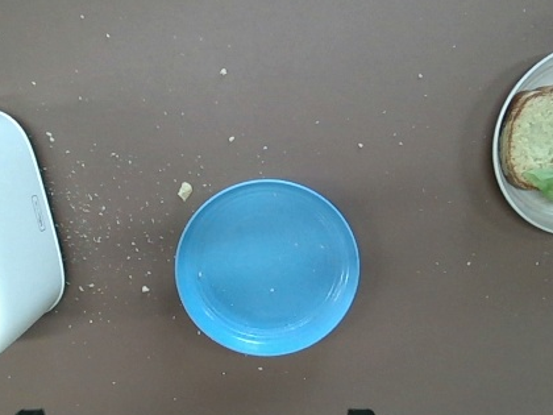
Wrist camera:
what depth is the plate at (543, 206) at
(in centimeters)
56.7 centimetres
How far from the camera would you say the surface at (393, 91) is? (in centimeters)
54.6 centimetres
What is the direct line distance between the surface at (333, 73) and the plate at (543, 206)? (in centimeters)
26.5 centimetres
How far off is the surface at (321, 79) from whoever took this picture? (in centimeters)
53.9 centimetres
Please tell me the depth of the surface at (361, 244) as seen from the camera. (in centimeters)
57.3 centimetres
